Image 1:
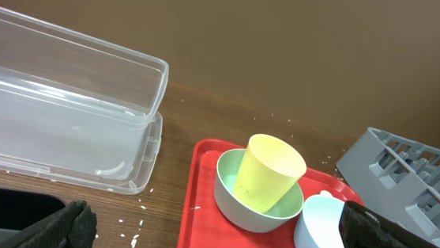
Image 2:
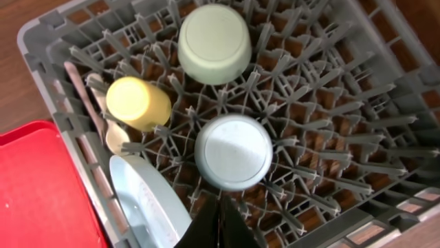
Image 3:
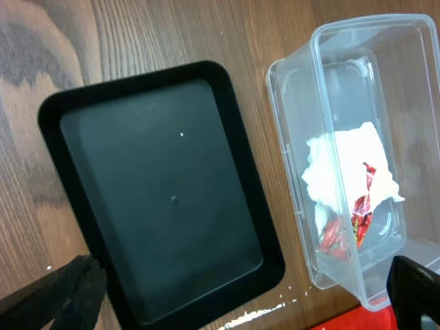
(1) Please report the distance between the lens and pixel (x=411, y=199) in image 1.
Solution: 39.2cm
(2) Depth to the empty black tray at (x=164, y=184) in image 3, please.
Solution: 34.2cm
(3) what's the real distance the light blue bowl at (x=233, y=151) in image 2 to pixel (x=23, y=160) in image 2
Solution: 37.9cm
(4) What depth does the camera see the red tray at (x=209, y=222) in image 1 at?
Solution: 30.3cm
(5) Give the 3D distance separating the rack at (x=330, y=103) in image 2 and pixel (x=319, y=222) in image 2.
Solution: 19.6cm
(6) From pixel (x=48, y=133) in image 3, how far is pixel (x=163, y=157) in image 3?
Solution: 11.1cm
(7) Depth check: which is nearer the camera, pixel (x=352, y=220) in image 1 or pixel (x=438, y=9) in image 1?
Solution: pixel (x=352, y=220) in image 1
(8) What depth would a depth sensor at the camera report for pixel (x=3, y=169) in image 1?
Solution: 26.2cm
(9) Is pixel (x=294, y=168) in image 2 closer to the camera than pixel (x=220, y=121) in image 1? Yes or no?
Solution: yes
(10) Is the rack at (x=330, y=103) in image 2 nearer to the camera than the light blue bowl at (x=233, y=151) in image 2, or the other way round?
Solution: the light blue bowl
